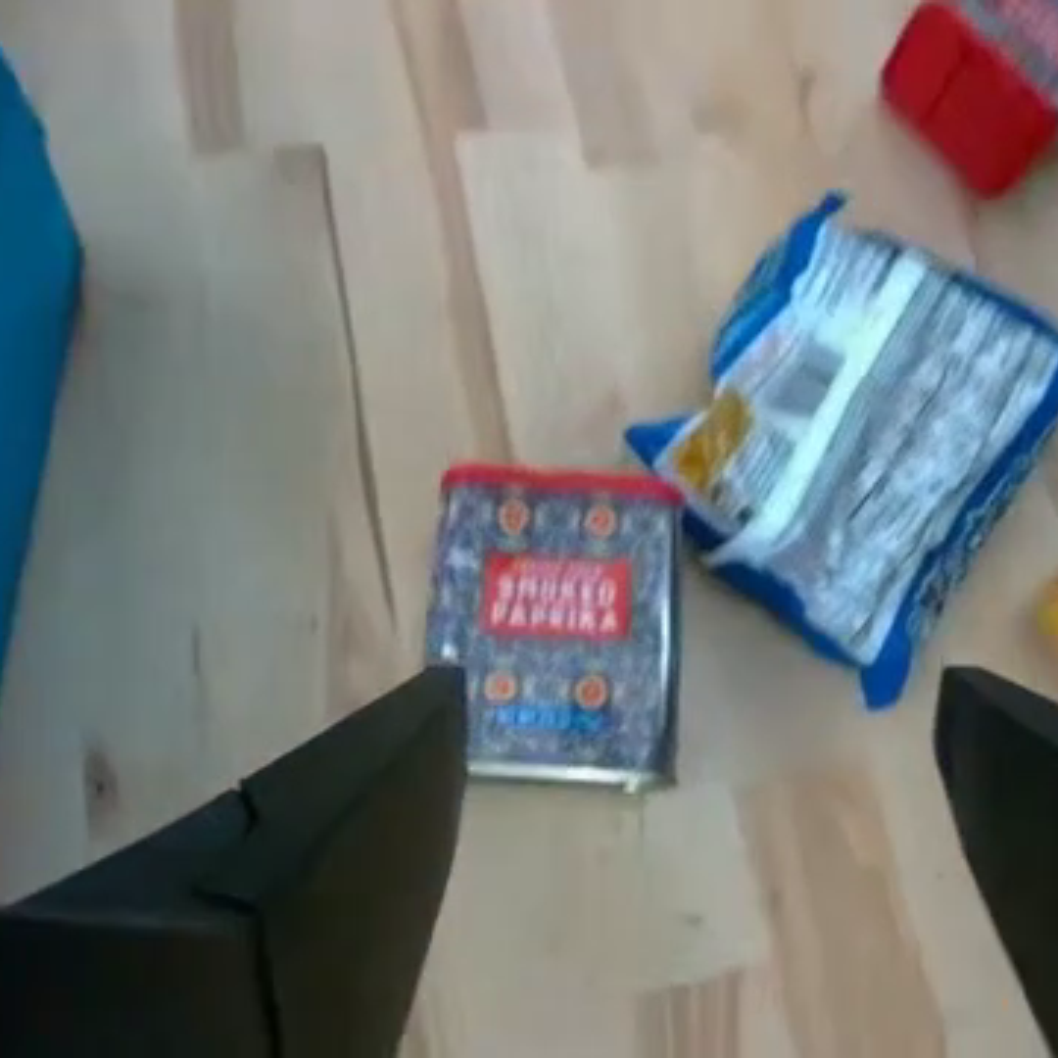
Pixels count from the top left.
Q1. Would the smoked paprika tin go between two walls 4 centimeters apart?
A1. No.

